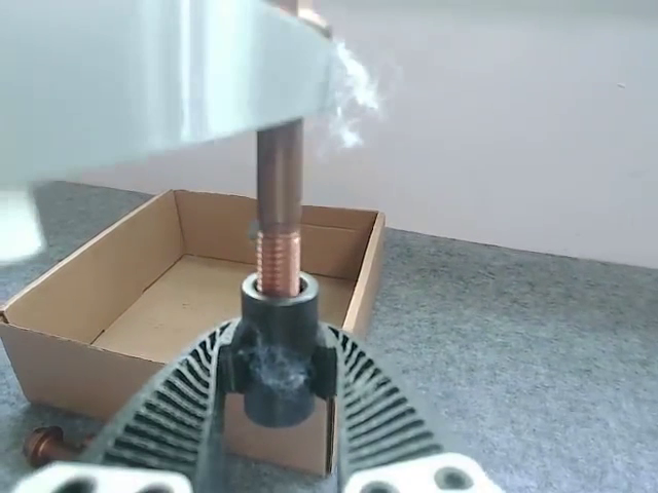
How far does the camera sit from the spot at pixel [490, 368]? Spell it out.
=> Thirty-one centimetres
Looking at this photo, what's the depth of the spot at pixel [134, 182]? Spell it out.
=> Fifty-six centimetres
Find the distance between the spot at pixel [185, 395] and the camera. Spell it out.
=> Nine centimetres
Can you tell how much farther the camera is from the spot at pixel [426, 282] than from the spot at pixel [76, 359]? Spell it out.
=> Sixteen centimetres
Let me know the depth of the spot at pixel [559, 285]. Spell it out.
=> Forty centimetres
What depth would a depth sensor at the camera report for the spot at pixel [39, 74]? Spell it out.
=> Five centimetres
